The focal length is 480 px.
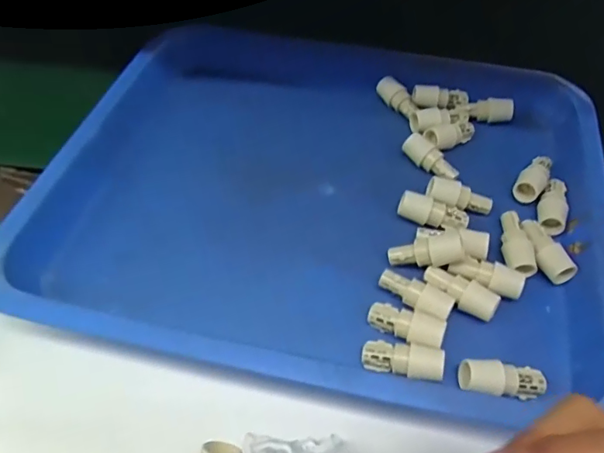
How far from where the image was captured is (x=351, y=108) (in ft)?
1.489

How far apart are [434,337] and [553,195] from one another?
17.3 centimetres

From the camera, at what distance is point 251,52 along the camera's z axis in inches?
19.48

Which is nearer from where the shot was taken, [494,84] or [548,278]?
[548,278]

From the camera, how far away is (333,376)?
287mm

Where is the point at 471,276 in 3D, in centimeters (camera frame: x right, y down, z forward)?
(12.3, 3.6, 34.3)

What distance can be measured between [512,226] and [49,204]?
0.353 meters

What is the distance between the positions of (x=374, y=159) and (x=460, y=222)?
3.84 inches

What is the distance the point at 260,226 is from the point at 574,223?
9.93 inches

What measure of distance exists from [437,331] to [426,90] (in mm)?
250

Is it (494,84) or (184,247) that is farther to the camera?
(494,84)

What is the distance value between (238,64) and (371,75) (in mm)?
133

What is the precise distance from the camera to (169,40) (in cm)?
49.3

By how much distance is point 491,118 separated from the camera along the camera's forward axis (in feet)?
1.471

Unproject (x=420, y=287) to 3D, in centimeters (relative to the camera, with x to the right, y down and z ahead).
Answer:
(8.3, 4.3, 33.2)

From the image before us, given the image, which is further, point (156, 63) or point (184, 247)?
point (156, 63)

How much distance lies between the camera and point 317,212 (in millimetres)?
400

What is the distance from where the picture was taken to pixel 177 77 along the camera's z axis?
47.2 centimetres

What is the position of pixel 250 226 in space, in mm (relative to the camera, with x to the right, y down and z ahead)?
(-42, 0, 401)

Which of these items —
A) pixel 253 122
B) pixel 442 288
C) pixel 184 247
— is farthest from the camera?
pixel 253 122

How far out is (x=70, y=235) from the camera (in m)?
0.364

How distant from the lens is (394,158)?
0.428m

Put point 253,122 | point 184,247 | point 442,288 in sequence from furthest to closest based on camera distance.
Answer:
point 253,122 > point 184,247 > point 442,288
